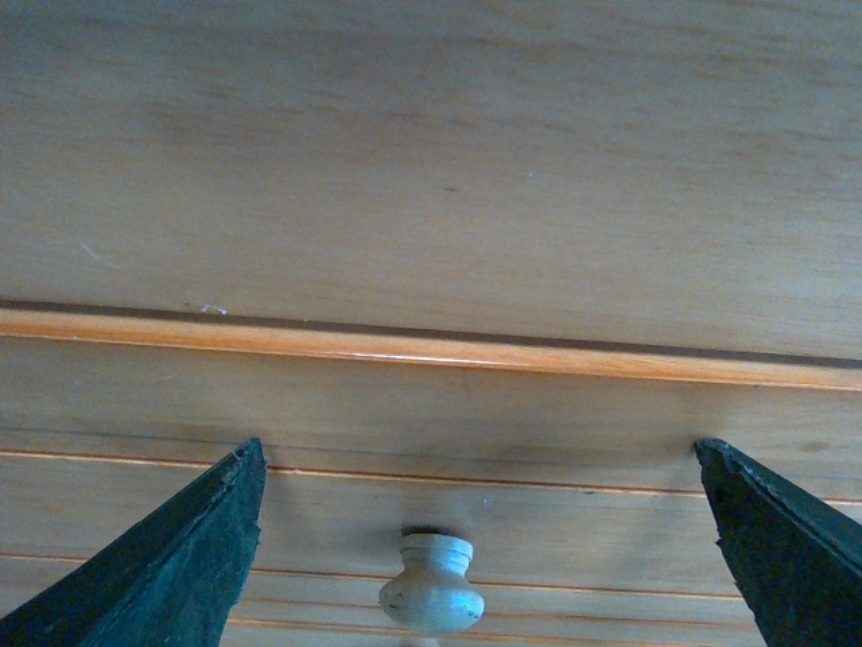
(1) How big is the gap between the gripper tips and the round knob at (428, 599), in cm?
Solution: 4.7 cm away.
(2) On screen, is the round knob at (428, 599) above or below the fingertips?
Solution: The round knob at (428, 599) appears below the fingertips in the image.
